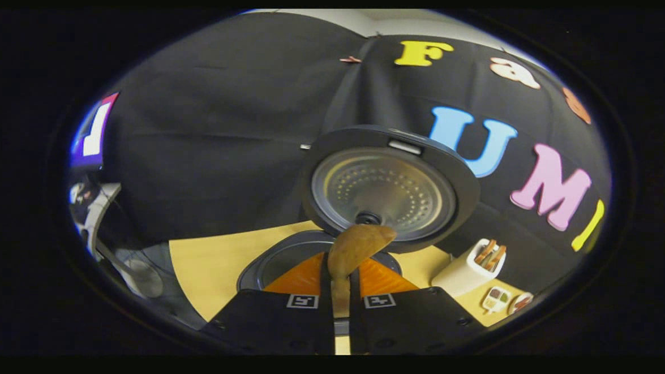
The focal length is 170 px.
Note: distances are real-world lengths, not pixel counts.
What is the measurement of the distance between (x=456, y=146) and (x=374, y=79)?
480 millimetres

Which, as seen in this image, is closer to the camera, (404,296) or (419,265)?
(404,296)

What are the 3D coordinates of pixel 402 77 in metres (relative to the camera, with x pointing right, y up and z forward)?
(0.302, 0.562, 0.540)

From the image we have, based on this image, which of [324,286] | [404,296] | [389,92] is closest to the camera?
[404,296]

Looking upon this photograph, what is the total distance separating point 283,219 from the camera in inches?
31.88

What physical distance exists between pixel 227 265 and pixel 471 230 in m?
0.802

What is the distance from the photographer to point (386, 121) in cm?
64.6

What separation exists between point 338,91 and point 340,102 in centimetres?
7.0

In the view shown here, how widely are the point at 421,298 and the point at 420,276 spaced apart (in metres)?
0.484

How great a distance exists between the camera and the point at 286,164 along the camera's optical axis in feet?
2.396

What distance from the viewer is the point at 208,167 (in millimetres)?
545

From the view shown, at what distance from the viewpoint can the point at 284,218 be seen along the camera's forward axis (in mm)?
810

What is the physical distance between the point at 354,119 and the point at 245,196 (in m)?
0.609

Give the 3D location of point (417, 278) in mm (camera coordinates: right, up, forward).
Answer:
(261, -314, 400)

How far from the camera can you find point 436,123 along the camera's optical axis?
524 mm

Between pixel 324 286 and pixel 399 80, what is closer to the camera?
pixel 324 286

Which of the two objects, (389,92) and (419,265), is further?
(389,92)

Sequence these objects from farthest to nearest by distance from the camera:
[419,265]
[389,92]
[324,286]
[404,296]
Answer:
[389,92] > [419,265] > [324,286] > [404,296]

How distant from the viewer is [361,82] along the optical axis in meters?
0.633

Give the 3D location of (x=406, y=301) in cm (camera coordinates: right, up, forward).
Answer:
(3.6, -6.3, 5.8)

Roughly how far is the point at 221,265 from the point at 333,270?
0.363 meters

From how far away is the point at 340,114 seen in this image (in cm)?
72.0

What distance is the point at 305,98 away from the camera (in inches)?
25.30
